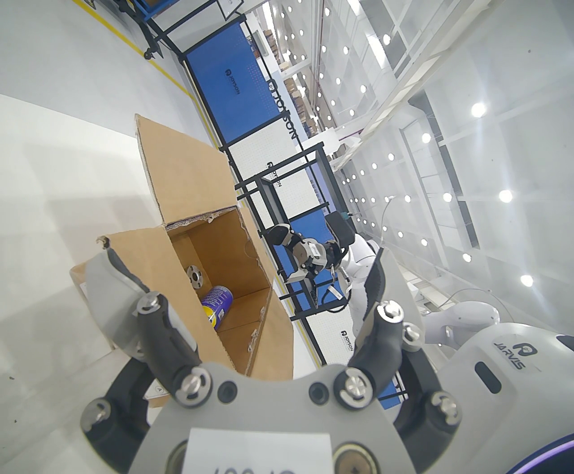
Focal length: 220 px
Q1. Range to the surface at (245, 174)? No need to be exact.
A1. It's roughly 3.3 m from the lens.

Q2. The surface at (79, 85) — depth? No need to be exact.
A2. The surface at (79, 85) sits about 1.2 m away.

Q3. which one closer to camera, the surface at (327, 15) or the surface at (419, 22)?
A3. That would be the surface at (419, 22).

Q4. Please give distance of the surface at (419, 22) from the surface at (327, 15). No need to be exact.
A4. Just about 2.2 m.

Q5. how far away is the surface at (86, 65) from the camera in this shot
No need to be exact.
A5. That's 1.3 m.

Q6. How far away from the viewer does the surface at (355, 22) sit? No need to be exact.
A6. The camera is 3.9 m from the surface at (355, 22).

